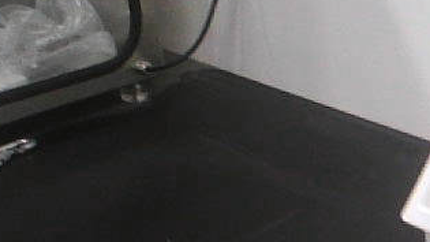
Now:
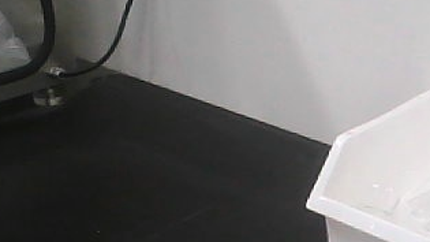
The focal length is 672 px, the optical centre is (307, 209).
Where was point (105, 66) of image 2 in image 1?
[193, 58]
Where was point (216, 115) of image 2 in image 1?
[309, 111]
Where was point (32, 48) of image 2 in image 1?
[119, 42]
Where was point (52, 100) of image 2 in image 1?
[139, 96]
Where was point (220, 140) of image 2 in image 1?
[311, 138]
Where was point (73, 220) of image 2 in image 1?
[143, 227]
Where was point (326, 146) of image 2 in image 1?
out of view
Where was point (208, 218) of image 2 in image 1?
[290, 227]
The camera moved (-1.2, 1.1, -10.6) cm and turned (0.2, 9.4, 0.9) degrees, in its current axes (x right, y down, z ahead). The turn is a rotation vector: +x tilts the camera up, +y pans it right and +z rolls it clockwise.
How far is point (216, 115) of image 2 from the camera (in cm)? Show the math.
Match in image 1: (309, 111)
Lens distortion: small
Without the rotation = (309, 111) rotated by (-0.2, -9.4, -0.9) degrees = (196, 113)
Parallax in x = 196 - 216 = -20 px
Pixels from centre = 196 - 307 = -111 px
Depth = (focal length · move right - pixels from centre · move ahead) / parallax = (672 · (-1.2) - (-111) · (-10.6)) / (-20) = (-806.4 - 1176.6) / (-20) = -1983 / (-20) = 99.2 cm
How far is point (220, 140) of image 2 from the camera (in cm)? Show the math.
Match in image 1: (311, 138)
Lens distortion: small
Without the rotation = (311, 138) rotated by (-0.2, -9.4, -0.9) degrees = (199, 140)
Parallax in x = 199 - 220 = -21 px
Pixels from centre = 199 - 307 = -108 px
Depth = (focal length · move right - pixels from centre · move ahead) / parallax = (672 · (-1.2) - (-108) · (-10.6)) / (-21) = (-806.4 - 1144.8) / (-21) = -1951.2 / (-21) = 92.9 cm
